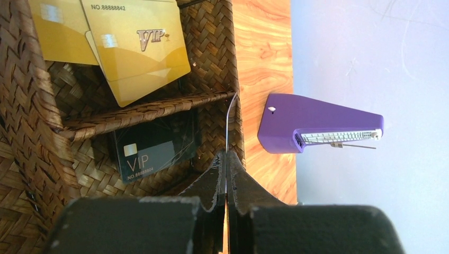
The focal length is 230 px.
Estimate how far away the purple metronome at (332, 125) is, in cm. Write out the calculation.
Real span ≈ 20.0 cm
Opposite edges: (261, 122), (382, 128)
Span in the image = √((382 − 261)² + (128 − 122)²) = 121 px
Distance from the camera = focal length × real span / span in the image = 230 × 20.0 / 121 = 38.0 cm
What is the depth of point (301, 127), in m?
0.408
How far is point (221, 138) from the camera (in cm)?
24.1
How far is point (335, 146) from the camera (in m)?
0.396
